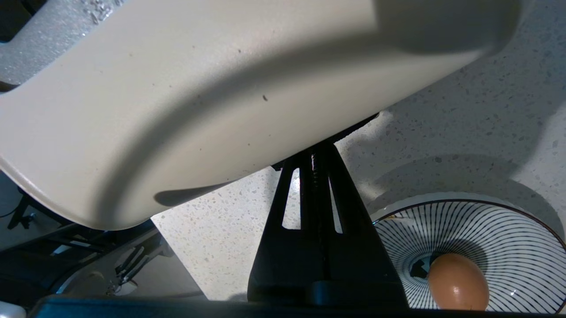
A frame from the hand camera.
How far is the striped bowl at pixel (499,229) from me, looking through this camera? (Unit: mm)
roughly 227 millimetres

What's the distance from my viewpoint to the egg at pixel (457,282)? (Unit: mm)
roughly 228 millimetres

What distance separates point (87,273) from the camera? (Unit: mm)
roughly 523 millimetres

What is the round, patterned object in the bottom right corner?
A bowl with dark stripes

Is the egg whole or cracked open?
It looks whole

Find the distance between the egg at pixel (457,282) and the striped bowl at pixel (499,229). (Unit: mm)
roughly 54 millimetres

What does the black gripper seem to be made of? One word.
Plastic

